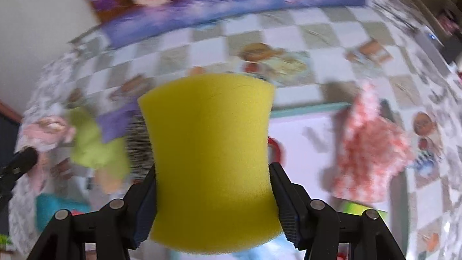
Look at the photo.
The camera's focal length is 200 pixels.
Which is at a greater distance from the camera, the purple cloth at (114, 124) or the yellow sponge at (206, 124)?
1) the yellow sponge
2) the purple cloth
2
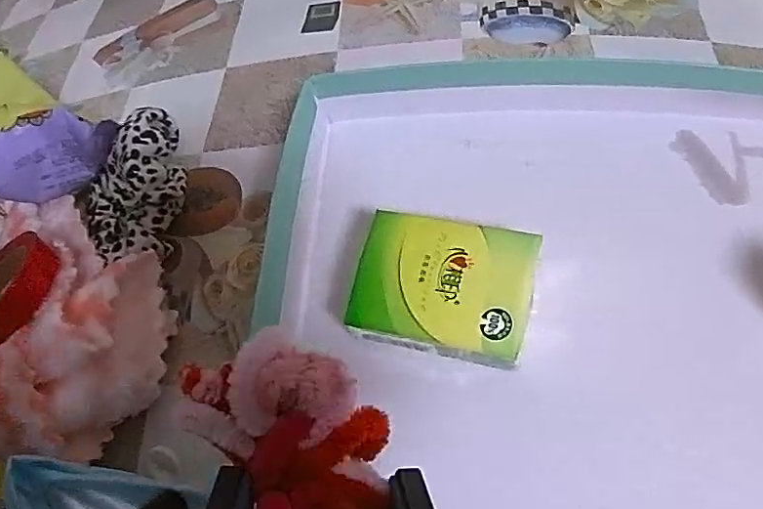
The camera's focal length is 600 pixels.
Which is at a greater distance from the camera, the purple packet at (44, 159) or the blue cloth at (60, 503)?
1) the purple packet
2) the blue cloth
1
